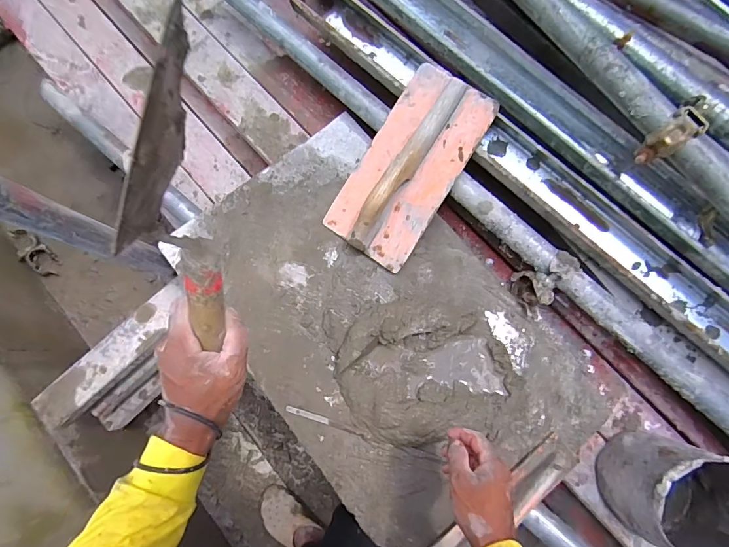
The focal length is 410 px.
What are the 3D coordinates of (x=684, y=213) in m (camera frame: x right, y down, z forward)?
(0.537, -0.100, 0.686)

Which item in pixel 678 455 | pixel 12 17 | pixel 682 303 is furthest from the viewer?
pixel 12 17

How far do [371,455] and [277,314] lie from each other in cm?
28.9

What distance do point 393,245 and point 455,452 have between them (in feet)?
1.186

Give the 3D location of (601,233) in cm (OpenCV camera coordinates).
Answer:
(41.1, -7.0, 70.9)

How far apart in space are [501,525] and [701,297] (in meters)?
0.521

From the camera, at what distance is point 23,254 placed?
1345mm

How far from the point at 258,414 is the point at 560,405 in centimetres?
89.3

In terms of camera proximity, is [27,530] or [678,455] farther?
[27,530]

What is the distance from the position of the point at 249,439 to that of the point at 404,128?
101.3 cm

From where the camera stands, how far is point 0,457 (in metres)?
0.797

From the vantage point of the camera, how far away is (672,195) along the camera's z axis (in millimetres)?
687

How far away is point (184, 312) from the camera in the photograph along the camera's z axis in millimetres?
369

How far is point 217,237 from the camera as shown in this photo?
76.5cm

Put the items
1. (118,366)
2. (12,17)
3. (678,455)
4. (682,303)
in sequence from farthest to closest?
1. (12,17)
2. (118,366)
3. (682,303)
4. (678,455)

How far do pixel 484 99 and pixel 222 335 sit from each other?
0.567 metres

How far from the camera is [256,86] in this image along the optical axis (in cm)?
88.2

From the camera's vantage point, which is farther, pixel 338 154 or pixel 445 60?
pixel 338 154

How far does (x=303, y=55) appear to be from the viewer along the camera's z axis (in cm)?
78.0

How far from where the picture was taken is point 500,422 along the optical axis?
0.679 m

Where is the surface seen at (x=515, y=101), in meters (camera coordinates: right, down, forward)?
(0.258, -0.292, 0.695)

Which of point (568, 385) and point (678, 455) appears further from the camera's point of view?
point (568, 385)

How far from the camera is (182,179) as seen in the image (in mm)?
943
